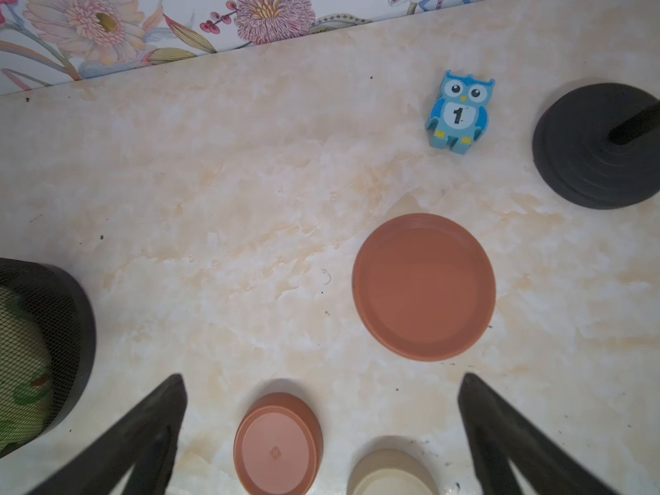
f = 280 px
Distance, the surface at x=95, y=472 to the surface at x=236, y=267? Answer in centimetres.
roughly 24.7 cm

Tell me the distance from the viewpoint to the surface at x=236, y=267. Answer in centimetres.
I'd estimate 30.0 cm.

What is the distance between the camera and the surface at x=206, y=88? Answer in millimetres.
Estimated at 330 mm.

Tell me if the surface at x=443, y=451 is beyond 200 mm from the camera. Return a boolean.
True

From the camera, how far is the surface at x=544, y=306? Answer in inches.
It's about 10.4 in away.

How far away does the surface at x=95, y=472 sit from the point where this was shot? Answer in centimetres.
Approximately 6.0 cm.

